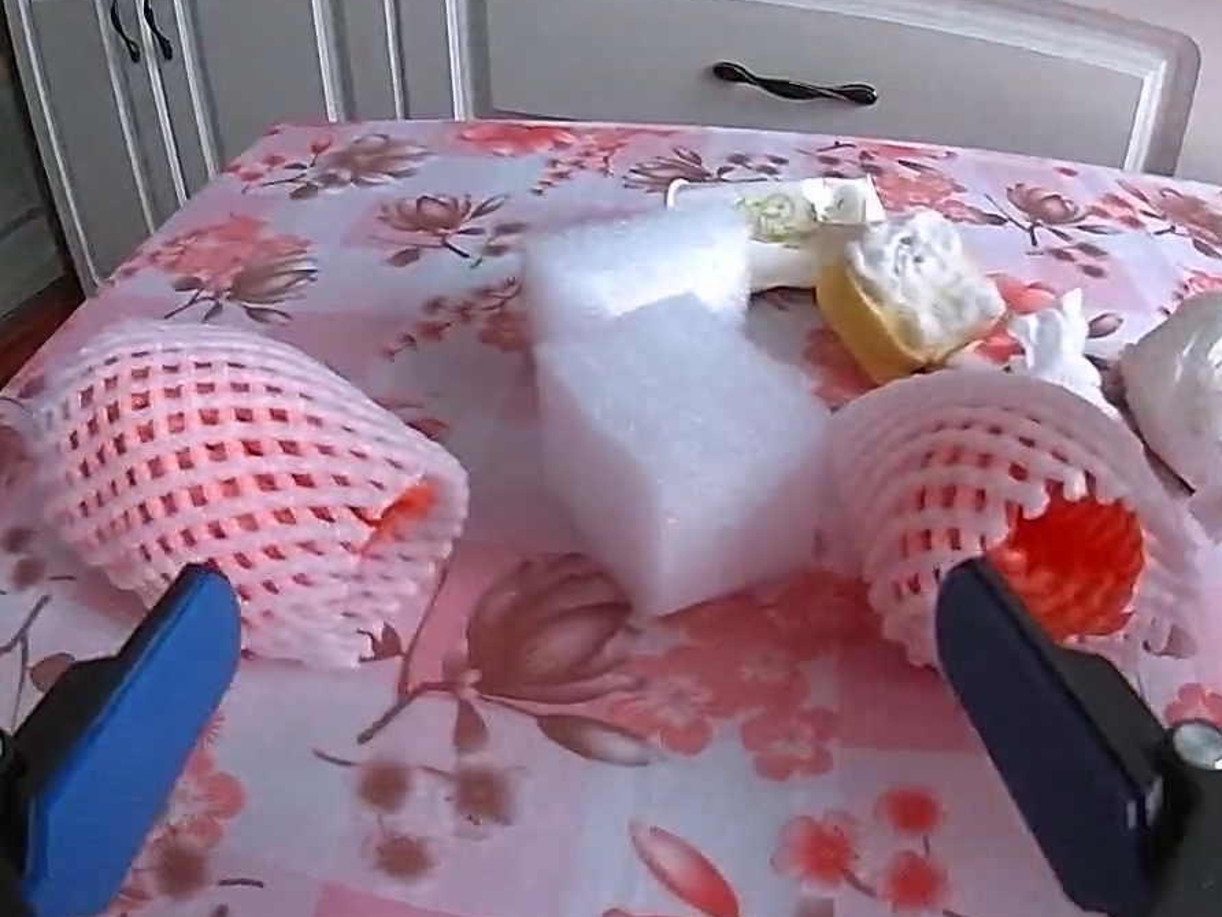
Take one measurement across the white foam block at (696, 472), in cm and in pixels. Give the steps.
Physical size ≈ 8.0 cm
Edges: (645, 309), (733, 591)
Size in the image = √((733 - 645)² + (591 - 309)²) = 295 px
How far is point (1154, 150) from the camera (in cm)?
52.2
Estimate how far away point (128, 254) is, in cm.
114.5
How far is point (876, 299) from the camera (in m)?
0.29
